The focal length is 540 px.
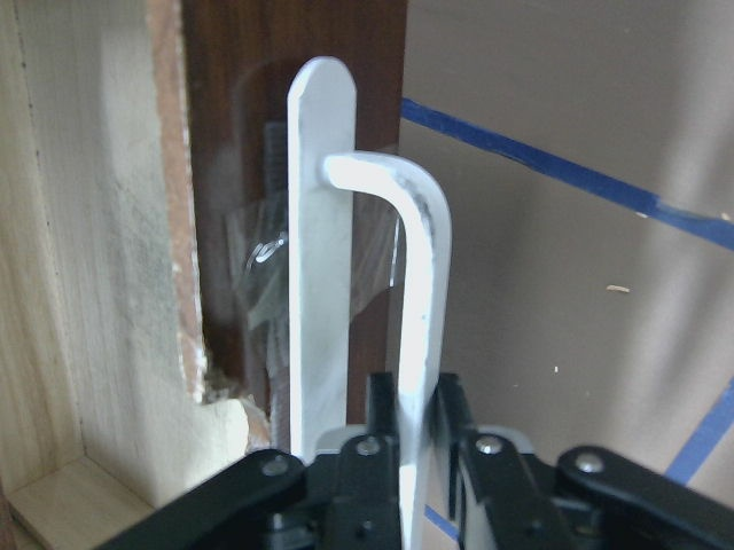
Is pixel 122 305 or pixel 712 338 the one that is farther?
pixel 122 305

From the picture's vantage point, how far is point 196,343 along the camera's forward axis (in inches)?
4.96

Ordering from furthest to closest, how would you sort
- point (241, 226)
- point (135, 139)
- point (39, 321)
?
1. point (39, 321)
2. point (135, 139)
3. point (241, 226)

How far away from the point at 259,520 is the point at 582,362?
0.666 ft

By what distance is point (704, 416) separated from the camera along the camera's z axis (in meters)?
0.23

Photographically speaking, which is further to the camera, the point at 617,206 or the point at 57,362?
the point at 57,362

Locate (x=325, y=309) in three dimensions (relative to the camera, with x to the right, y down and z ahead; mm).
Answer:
(-14, 10, 145)

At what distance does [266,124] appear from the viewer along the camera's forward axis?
0.12m

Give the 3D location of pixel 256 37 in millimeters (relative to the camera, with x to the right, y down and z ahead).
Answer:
(-26, -51, 115)

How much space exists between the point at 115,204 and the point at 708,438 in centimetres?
31.4

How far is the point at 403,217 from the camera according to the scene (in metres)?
0.12

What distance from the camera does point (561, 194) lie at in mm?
247

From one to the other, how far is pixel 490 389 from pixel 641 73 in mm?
173

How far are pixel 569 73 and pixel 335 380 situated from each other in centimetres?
16.9

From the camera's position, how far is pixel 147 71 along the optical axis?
0.24 meters

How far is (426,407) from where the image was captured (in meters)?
0.14

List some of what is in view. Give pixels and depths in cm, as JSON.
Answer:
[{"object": "handle", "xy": [419, 298], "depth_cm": 12.5}]

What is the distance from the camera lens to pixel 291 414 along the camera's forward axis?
0.493 feet
